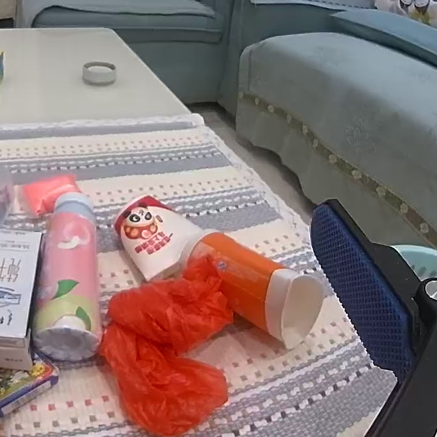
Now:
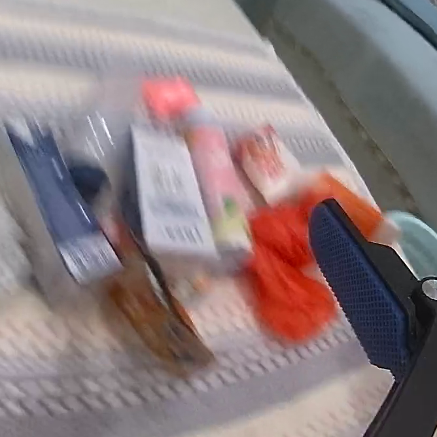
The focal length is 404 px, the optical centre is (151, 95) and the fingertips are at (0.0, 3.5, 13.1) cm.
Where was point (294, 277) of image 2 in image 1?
[159, 359]
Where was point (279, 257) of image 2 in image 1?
[134, 338]
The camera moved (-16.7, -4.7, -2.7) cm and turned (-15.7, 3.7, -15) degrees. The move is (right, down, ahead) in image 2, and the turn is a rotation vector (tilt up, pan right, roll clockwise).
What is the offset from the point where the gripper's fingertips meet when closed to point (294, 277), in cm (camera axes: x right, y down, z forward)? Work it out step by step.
Same point in image 1: (159, 359)
Lens distortion: too large to triangulate
Estimated depth ≈ 29.8 cm
Right of the camera ≈ 12.0 cm
Down from the camera ≈ 15.3 cm
From the fingertips = (right, down, depth) - fingertips = (12.0, 15.3, 29.8) - (0.0, 3.5, 13.1) = (12.0, 11.8, 16.7) cm
Between the fingers? no
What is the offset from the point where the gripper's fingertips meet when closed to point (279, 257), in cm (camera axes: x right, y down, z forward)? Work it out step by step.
Same point in image 1: (134, 338)
Lens distortion: too large to triangulate
Estimated depth ≈ 30.4 cm
Right of the camera ≈ 10.6 cm
Down from the camera ≈ 13.5 cm
From the fingertips = (right, down, depth) - fingertips = (10.6, 13.5, 30.4) - (0.0, 3.5, 13.1) = (10.6, 10.0, 17.3) cm
Between the fingers? no
